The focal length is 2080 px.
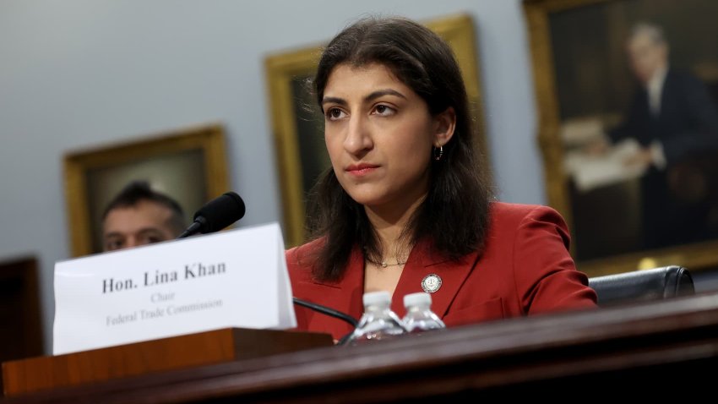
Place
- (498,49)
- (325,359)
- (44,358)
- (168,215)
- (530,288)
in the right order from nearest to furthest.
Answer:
(325,359) → (44,358) → (530,288) → (168,215) → (498,49)

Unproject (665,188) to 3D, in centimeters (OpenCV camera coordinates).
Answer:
(171, -7, 1159)

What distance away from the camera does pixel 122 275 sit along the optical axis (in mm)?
4006

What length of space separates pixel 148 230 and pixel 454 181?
3.81m

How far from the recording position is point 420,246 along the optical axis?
619 centimetres

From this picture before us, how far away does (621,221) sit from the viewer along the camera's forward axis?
1178 centimetres

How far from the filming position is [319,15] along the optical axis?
13297mm

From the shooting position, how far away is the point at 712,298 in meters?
2.69

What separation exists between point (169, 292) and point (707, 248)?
774 centimetres

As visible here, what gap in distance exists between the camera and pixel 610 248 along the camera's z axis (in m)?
11.8

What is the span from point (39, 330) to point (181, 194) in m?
1.53

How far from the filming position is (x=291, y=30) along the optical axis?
527 inches

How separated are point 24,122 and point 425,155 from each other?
868cm

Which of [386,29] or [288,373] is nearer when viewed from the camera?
[288,373]

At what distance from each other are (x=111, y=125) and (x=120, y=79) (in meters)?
0.32

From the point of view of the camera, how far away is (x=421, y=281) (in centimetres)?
596

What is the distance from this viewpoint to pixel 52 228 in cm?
1438

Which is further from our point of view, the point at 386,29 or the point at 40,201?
the point at 40,201

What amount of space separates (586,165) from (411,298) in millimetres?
8094

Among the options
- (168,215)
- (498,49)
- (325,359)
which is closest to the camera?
(325,359)

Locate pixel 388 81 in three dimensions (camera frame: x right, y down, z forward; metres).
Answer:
(0.09, -0.35, 6.11)

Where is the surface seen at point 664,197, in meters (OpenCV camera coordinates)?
(1.70, -0.03, 11.60)

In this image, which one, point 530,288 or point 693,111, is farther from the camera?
point 693,111
